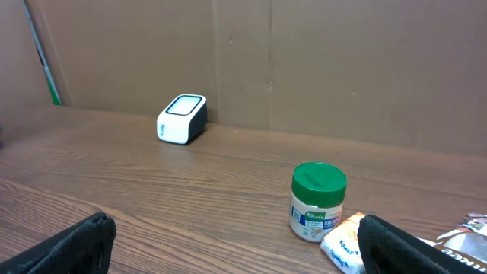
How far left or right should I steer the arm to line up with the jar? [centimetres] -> Right: 9.0cm.
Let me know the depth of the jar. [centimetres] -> 29.0cm.
